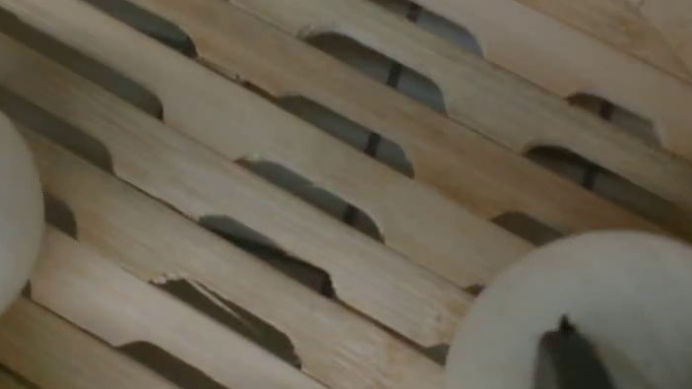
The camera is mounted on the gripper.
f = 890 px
Find the distance between the spot at (455, 60) and the camera.
Answer:
0.179 m
please estimate depth for the spot at (267, 218)
Answer:
0.175 m
Give me the range from the camera to the spot at (424, 346).
Answer:
0.169 m
From where this photo was taken, how far away is the spot at (199, 205)?
Answer:
0.177 m
Tell me the distance between the camera and the spot at (347, 276).
Answer:
0.171 m
How far is the spot at (114, 114) from me, looking through this camera?
Answer:
0.180 m
Looking at this photo, what's the depth of the spot at (33, 260)?
Answer:
0.158 m
